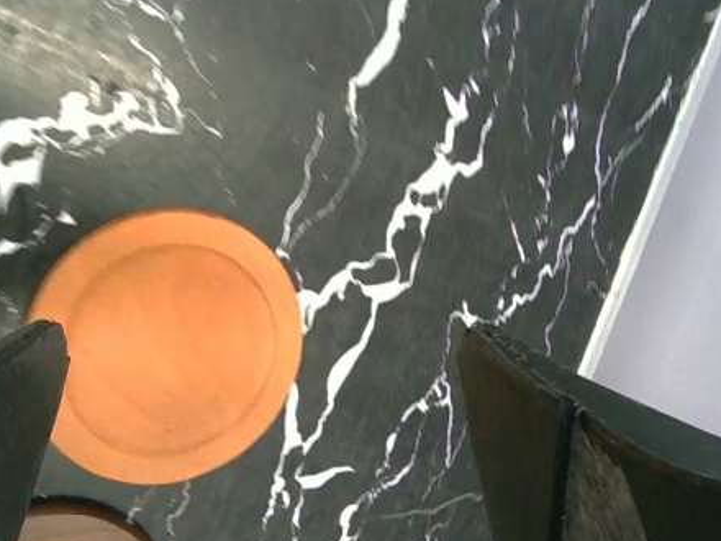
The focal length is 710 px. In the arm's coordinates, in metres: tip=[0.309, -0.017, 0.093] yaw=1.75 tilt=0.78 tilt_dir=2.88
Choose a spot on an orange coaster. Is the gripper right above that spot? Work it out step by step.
Orange coaster: pixel (164, 345)
Where the gripper would land: (167, 269)
Error right in the image ≈ -0.002 m
Error up in the image ≈ -0.024 m
Image right, in the arm's axes = (cos(yaw), sin(yaw)) = (cos(1.75), sin(1.75)) = (-0.178, 0.984)
Image up, in the arm's axes = (-sin(yaw), cos(yaw)) = (-0.984, -0.178)
Move = error right × image right + error up × image up = -0.002 × (-0.178, 0.984) + (-0.024) × (-0.984, -0.178) = (0.024, 0.002) m
New position = tip + move = (0.309, -0.017) + (0.024, 0.002) = (0.333, -0.015) m
Length of the move = √(0.024² + 0.002²) = 0.024 m
Lined up (within 0.02 m)? 0.024 ≥ 0.02, so no
